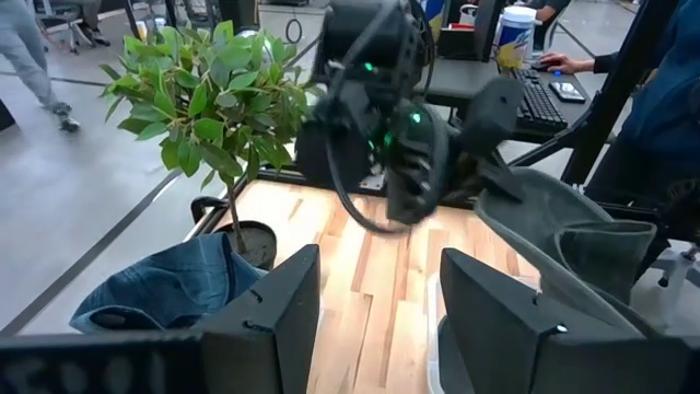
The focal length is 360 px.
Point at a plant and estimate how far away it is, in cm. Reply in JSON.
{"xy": [205, 83], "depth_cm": 36.7}
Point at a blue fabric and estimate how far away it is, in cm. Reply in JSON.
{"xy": [176, 288], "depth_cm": 47.1}
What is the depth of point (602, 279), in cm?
35.2
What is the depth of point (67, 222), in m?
1.971
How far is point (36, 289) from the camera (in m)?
1.626
